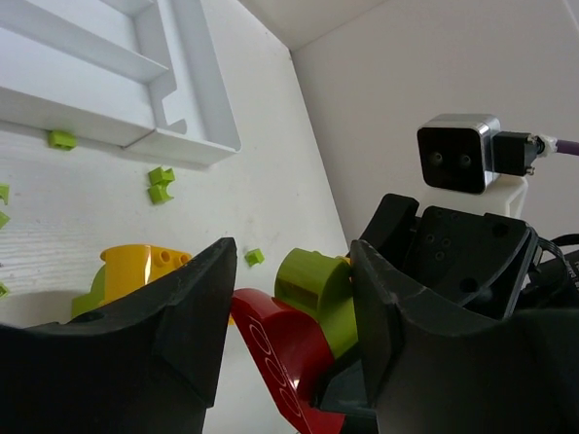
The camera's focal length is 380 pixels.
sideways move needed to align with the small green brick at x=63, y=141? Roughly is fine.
Something like 18 centimeters left.
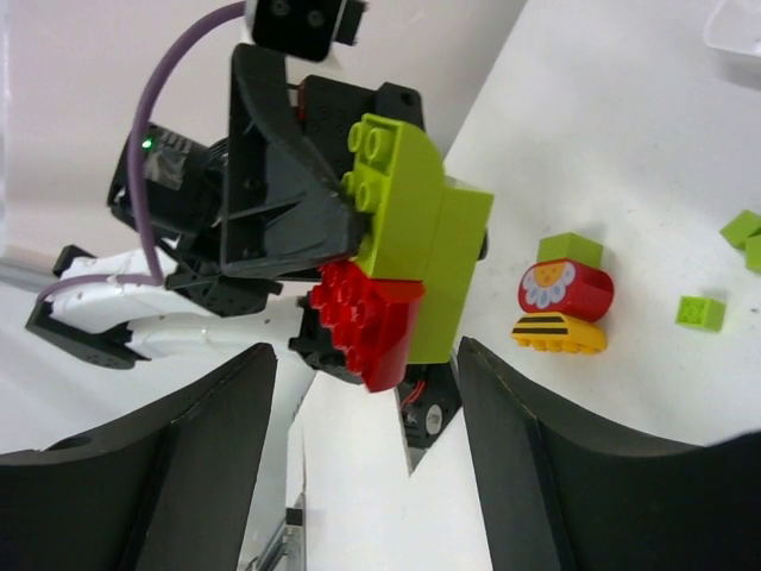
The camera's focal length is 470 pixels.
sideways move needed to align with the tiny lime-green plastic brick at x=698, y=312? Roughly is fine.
Something like 17 centimeters right.
